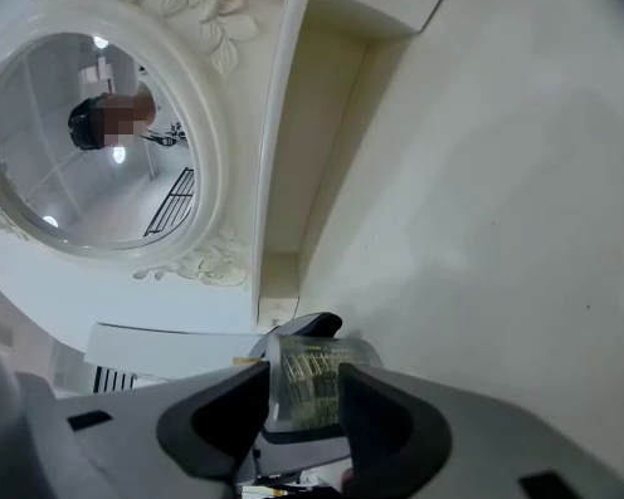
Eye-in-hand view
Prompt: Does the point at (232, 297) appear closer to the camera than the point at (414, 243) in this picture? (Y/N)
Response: N.

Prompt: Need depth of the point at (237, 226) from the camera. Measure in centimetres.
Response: 34.5 centimeters.

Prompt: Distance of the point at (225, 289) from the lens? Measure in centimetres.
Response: Around 52.2 centimeters.

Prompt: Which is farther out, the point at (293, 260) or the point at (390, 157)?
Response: That's the point at (293, 260).

